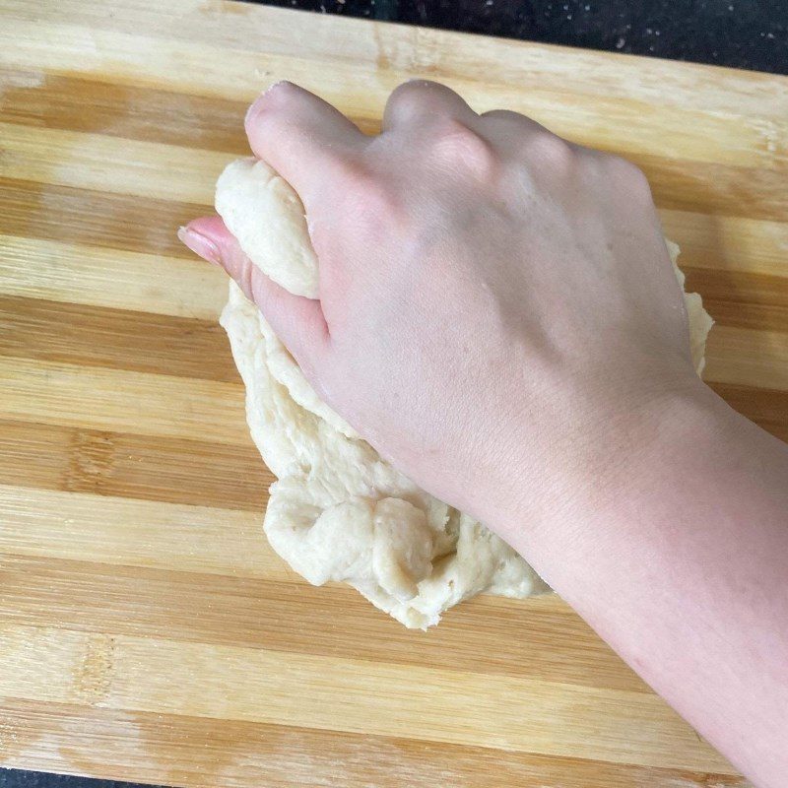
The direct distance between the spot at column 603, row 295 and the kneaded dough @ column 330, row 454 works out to 3 in.
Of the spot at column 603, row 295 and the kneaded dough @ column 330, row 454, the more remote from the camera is the kneaded dough @ column 330, row 454.
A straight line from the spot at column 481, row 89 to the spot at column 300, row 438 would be 5 in long.
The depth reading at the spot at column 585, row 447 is 10 in.
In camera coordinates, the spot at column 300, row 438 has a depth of 12 in.
